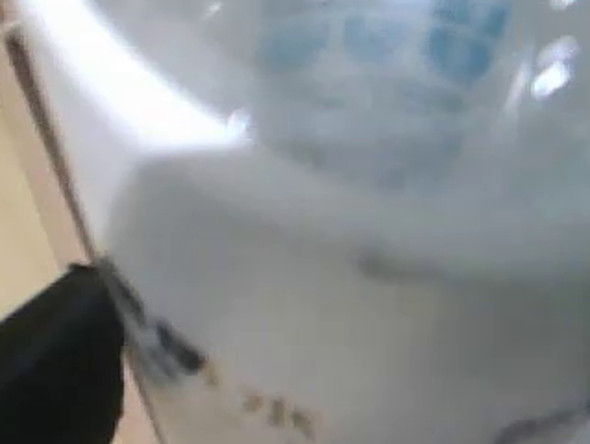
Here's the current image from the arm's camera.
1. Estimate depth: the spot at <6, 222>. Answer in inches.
Approximately 12.9 in.
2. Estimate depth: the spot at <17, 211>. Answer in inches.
Approximately 13.0 in.
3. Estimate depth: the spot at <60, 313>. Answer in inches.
Approximately 4.2 in.
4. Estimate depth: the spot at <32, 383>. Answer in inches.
Approximately 3.8 in.
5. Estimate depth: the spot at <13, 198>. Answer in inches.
Approximately 13.1 in.
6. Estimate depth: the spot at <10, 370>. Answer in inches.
Approximately 3.7 in.
